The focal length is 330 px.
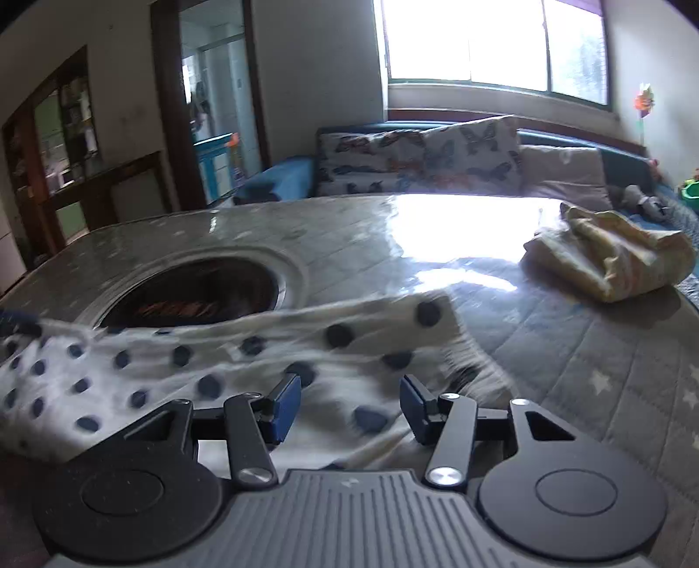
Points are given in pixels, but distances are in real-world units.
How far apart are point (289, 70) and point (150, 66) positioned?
117.7 centimetres

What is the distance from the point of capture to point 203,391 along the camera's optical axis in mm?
203

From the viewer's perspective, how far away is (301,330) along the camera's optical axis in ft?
0.800

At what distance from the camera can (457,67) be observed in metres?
2.007

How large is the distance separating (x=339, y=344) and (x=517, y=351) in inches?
5.29

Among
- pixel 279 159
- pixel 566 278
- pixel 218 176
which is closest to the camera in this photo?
pixel 566 278

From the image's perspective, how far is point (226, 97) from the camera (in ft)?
11.235

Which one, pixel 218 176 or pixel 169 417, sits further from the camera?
pixel 218 176

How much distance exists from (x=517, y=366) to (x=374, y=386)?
0.106 metres

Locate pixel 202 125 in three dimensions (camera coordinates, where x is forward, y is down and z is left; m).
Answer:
(3.135, -2.115, 1.743)

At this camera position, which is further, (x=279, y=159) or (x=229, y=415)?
(x=279, y=159)

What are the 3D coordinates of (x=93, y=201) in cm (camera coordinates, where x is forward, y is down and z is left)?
(214.0, -92.8, 231.5)

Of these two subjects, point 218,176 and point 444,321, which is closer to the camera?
point 444,321

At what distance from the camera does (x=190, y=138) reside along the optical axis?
213.0 centimetres

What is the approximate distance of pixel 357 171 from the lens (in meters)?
1.635

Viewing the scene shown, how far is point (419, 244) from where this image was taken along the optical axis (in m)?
0.386

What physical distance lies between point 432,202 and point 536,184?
4.679 feet

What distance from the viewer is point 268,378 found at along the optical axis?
0.688 feet

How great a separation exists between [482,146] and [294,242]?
1.567m

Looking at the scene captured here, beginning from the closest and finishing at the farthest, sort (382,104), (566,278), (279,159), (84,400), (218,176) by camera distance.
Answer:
(84,400) < (566,278) < (382,104) < (279,159) < (218,176)

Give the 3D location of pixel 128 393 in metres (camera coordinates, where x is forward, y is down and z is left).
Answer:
(0.200, 0.068, 0.169)

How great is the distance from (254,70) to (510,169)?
5.559 feet

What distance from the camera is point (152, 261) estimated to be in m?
0.433
